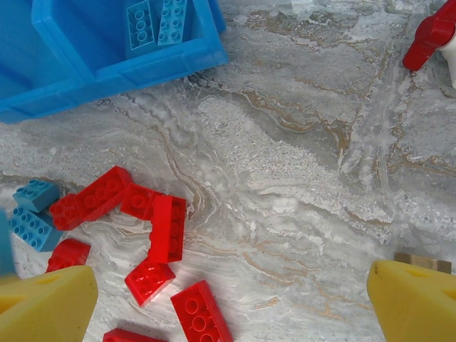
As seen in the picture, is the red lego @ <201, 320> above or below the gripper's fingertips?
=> below
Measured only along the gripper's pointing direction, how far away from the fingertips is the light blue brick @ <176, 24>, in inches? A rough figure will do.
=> 12 inches
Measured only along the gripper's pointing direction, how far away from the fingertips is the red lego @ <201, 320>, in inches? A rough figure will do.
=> 4 inches
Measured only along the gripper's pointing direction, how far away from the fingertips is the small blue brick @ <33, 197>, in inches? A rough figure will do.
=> 8 inches
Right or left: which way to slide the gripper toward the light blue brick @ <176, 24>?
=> left
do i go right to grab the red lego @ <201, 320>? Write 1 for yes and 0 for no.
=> 0
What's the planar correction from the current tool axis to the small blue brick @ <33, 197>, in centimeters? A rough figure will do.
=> left 22 centimeters; down 9 centimeters
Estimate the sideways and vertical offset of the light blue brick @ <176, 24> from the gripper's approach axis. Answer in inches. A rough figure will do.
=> left 2 inches; up 4 inches
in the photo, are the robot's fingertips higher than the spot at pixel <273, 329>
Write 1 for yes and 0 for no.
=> 1
